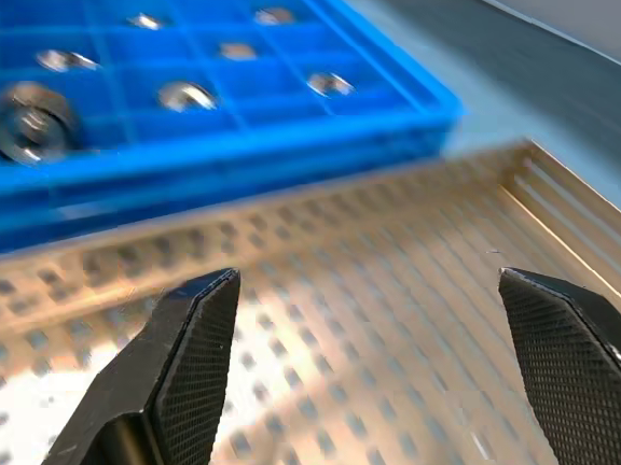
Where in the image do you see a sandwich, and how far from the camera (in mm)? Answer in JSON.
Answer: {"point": null, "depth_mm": null}
Is the camera more than 300 mm away from the surface at 79,330? Answer in JSON.
Answer: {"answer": false}
The surface at 220,222 — depth? Measure in mm. Answer in JSON.
Answer: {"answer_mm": 189}
